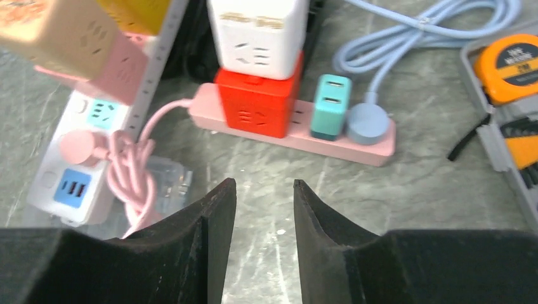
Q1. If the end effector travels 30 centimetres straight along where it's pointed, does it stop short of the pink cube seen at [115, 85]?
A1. No.

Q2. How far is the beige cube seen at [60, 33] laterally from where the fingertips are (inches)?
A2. From here, 5.6 inches left.

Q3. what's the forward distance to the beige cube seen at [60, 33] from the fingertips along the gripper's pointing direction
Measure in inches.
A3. I'd say 3.9 inches.

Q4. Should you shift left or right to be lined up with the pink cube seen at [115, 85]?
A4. I'd say left.

